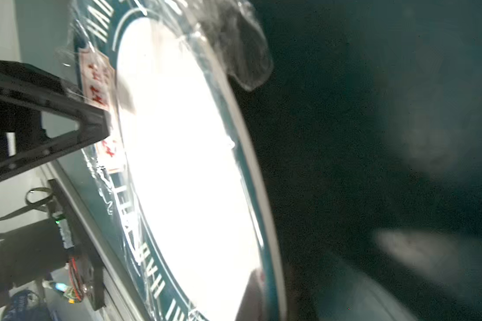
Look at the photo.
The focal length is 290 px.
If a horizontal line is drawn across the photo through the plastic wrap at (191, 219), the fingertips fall below it.
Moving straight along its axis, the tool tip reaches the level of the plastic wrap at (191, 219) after 5.6cm.
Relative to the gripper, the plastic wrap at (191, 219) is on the left.
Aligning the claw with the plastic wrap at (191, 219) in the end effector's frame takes 4.4cm to the left and 2.4cm down.
